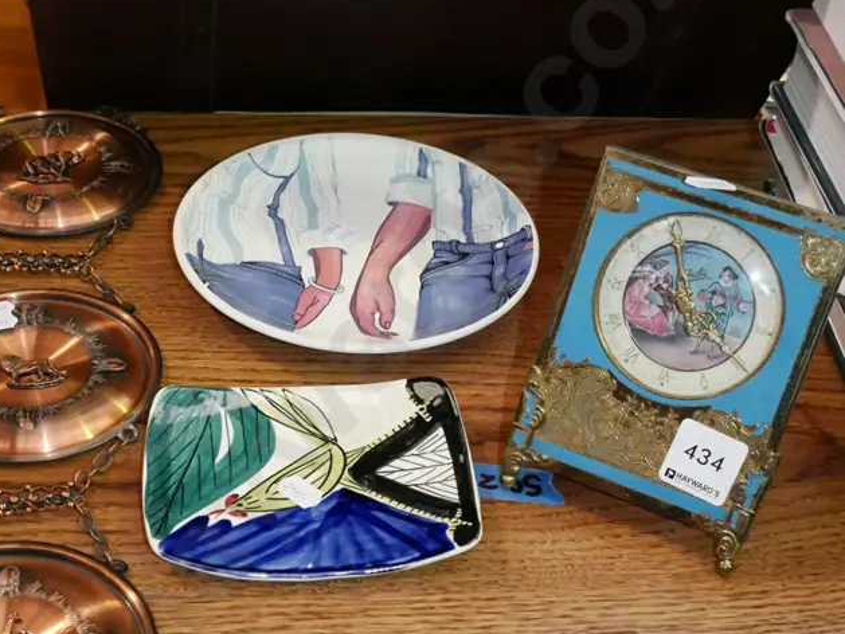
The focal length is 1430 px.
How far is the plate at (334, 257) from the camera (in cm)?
63.3
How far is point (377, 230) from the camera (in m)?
0.623
